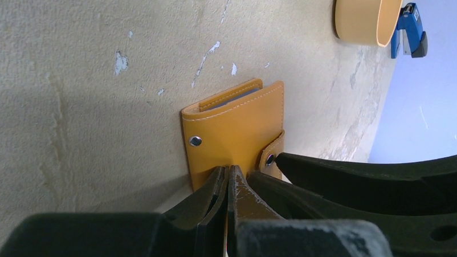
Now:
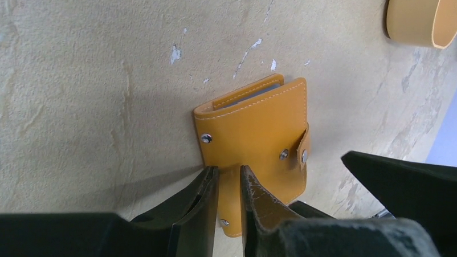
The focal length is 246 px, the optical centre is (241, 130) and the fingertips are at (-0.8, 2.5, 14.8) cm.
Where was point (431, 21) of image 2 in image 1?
[375, 22]
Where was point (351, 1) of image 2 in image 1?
[304, 2]
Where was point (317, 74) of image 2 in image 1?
[277, 76]
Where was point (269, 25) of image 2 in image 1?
[226, 27]
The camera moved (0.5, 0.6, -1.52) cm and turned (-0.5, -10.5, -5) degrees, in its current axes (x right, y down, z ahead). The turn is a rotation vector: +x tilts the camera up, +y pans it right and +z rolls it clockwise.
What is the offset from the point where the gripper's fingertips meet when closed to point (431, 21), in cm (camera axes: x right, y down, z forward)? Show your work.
In image 1: (375, 22)
Lens distortion: small
With the camera's turn undone = (375, 22) rotated by (0.5, 10.5, 5) degrees = (452, 20)
Parallax in x = 452 - 431 = 21 px
Pixels from centre = 452 - 241 = 211 px
Depth = (focal length * move right - pixels from centre * move ahead) / parallax = (246 * 0.5 - 211 * (-1.52)) / 21 = (123 - (-320.72)) / 21 = 443.72 / 21 = 21.1 cm
Right of the camera: about 16.6 cm
Down from the camera: about -9.4 cm
From the fingertips = (right, down, depth) - fingertips = (16.6, -9.4, 21.1) - (-0.8, 2.5, 14.8) = (17.4, -11.9, 6.3) cm
Between the fingers? no
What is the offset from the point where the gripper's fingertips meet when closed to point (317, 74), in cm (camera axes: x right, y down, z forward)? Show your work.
In image 1: (277, 76)
Lens distortion: small
With the camera's turn undone = (277, 76) rotated by (0.5, 10.5, 5) degrees = (330, 77)
Parallax in x = 330 - 317 = 13 px
Pixels from centre = 330 - 241 = 89 px
Depth = (focal length * move right - pixels from centre * move ahead) / parallax = (246 * 0.5 - 89 * (-1.52)) / 13 = (123 - (-135.28)) / 13 = 258.28 / 13 = 19.9 cm
Right of the camera = (x - centre x) * depth / focal length = (317 - 241) * 19.9 / 246 = 6.1 cm
Down from the camera = (y - centre y) * depth / focal length = (74 - 130) * 19.9 / 246 = -4.5 cm
From the fingertips = (right, down, depth) - fingertips = (6.1, -4.5, 19.9) - (-0.8, 2.5, 14.8) = (6.9, -7.0, 5.1) cm
Between the fingers? no
